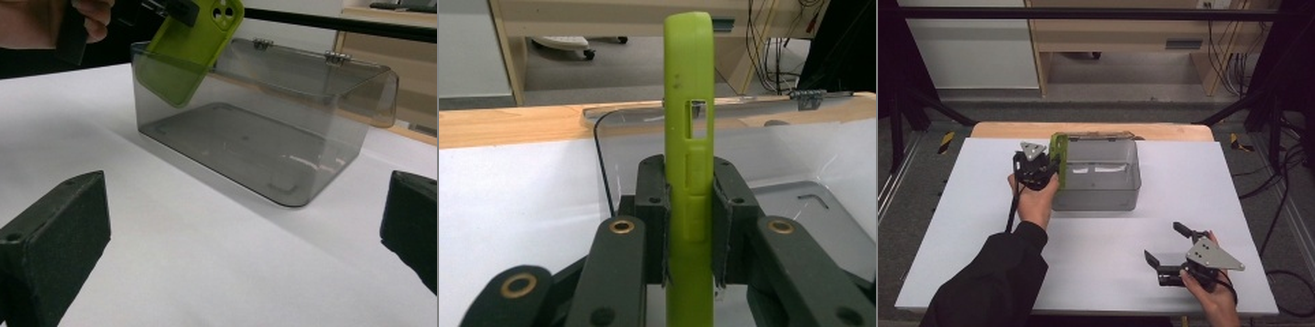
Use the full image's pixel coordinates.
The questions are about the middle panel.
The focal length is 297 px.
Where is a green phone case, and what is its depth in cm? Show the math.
Position in the image: (691, 169)
Opposite edges: (664, 169), (712, 169)
Span in the image = 712 − 664 = 48 px
Actual span ≈ 1.5 cm
Depth = focal length × actual span / span in the image = 297 × 1.5 / 48 = 9.3 cm
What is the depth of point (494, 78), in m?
1.276
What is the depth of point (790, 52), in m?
2.063
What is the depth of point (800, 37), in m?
1.498
